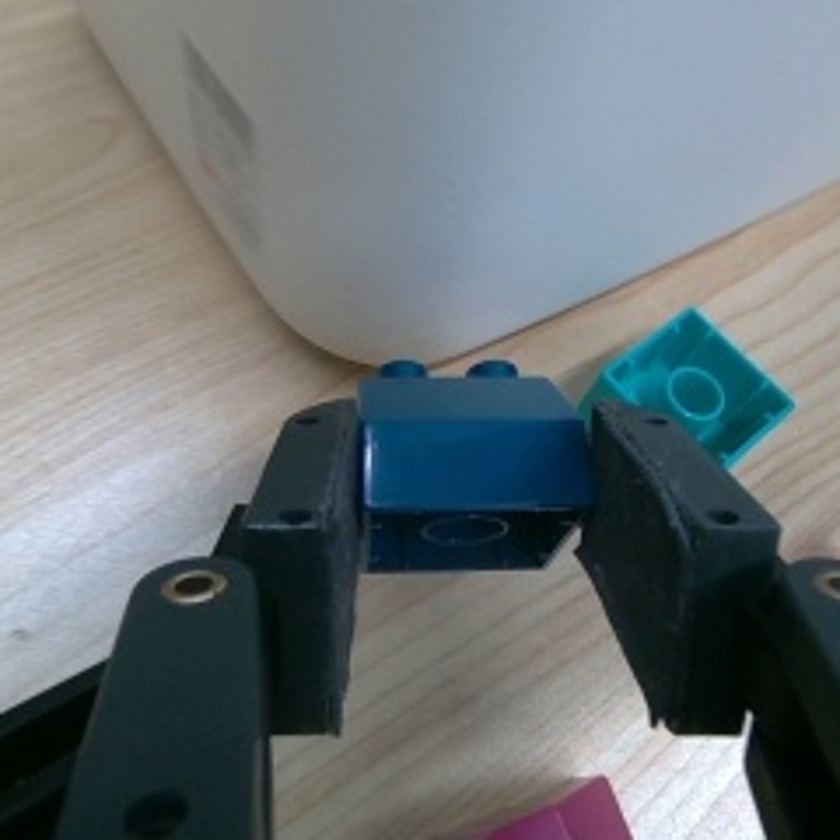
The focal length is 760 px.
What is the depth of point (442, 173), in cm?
11.1
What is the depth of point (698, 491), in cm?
7.8
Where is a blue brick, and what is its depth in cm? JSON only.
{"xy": [684, 376], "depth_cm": 16.3}
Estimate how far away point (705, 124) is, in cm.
13.3
